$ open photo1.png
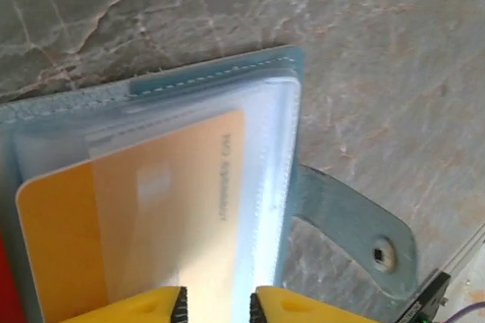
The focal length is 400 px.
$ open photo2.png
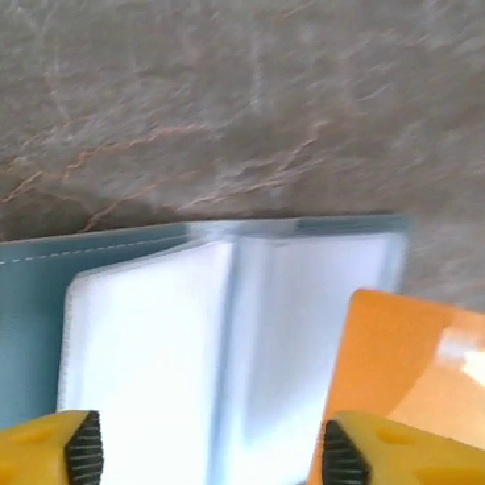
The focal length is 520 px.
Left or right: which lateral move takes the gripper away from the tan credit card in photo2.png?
left
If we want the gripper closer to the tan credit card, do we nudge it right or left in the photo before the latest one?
left
